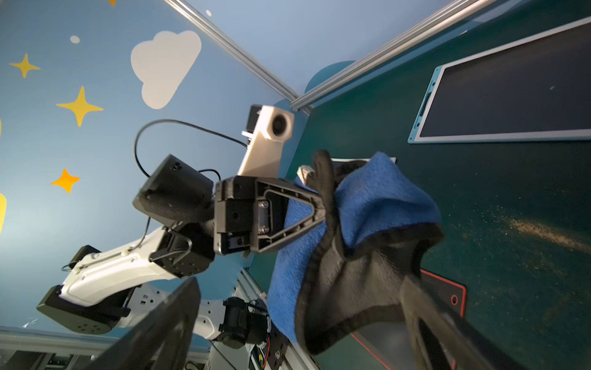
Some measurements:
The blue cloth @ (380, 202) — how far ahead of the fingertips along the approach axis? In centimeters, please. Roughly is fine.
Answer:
5
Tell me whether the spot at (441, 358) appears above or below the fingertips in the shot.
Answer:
Below
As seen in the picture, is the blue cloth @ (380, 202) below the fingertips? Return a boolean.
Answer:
False
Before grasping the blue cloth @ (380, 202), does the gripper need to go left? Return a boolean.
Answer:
False
